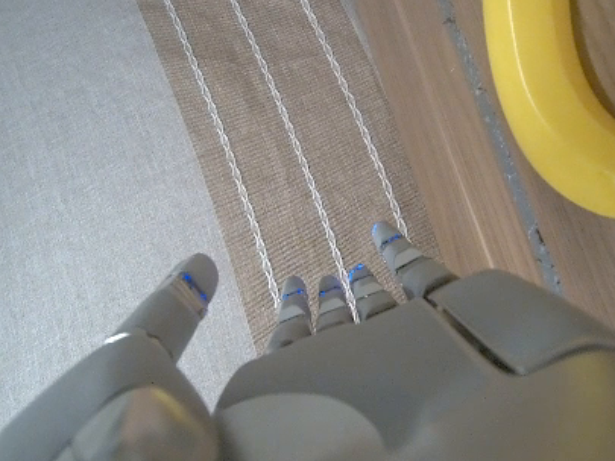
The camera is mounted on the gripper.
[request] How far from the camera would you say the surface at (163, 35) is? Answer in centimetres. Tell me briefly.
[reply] The depth is 62.0cm.
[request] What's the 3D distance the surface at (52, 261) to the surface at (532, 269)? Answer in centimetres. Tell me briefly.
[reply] That's roughly 67.5cm.
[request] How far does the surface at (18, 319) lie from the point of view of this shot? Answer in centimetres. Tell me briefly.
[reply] About 56.7cm from the camera.
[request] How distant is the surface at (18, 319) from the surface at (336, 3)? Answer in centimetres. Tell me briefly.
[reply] roughly 70.7cm
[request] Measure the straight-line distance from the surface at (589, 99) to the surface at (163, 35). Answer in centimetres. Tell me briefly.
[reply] Around 65.8cm.
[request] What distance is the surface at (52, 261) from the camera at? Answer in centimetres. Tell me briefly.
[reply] Somewhere near 57.6cm.
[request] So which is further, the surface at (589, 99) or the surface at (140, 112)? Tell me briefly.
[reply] The more distant is the surface at (140, 112).
